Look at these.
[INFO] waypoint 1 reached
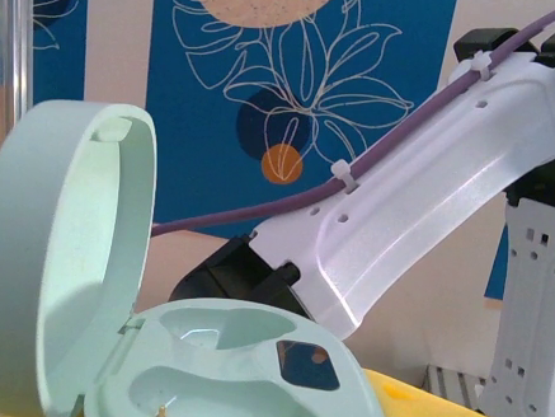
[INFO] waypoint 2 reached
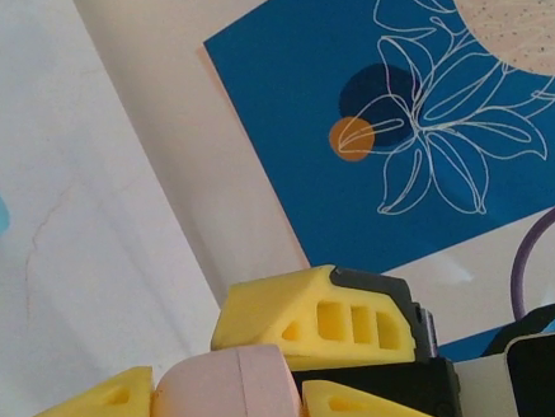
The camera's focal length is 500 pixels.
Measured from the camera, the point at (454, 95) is 0.668 metres away.
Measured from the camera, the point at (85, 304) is 0.474 metres away.
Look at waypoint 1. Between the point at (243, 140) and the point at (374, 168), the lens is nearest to the point at (374, 168).
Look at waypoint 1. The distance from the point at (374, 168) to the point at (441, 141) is 0.035 metres.
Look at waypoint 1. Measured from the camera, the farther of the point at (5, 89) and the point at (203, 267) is the point at (5, 89).
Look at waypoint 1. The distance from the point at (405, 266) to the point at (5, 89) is 0.764 metres.
